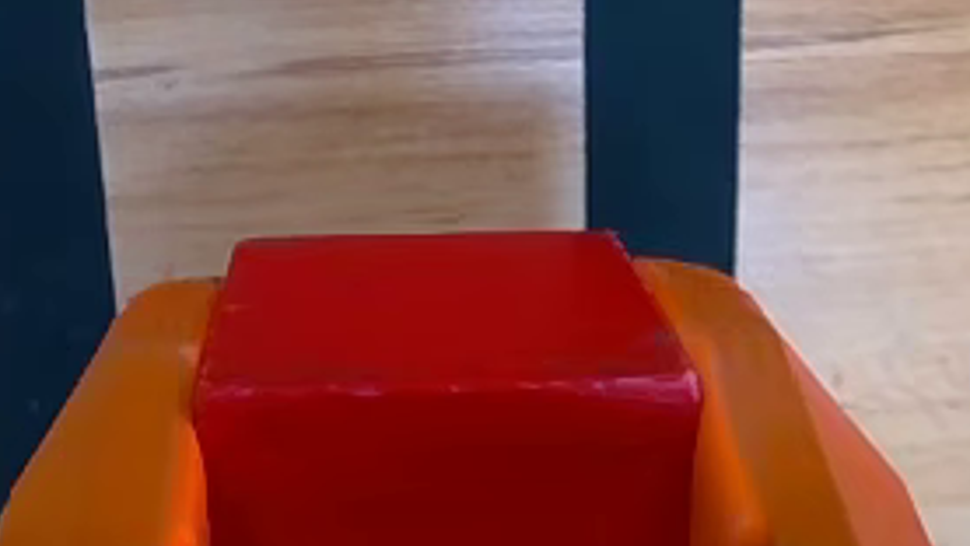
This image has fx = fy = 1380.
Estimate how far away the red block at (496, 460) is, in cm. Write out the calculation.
True span ≈ 3.9 cm
Edge pixels: (204, 460), (691, 460)
Span in pixels = 691 − 204 = 487 px
Depth = focal length × true span ÷ span in pixels = 1380 × 3.9 ÷ 487 = 11.1 cm
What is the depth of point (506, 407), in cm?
10.8
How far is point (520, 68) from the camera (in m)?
0.17
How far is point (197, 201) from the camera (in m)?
0.18
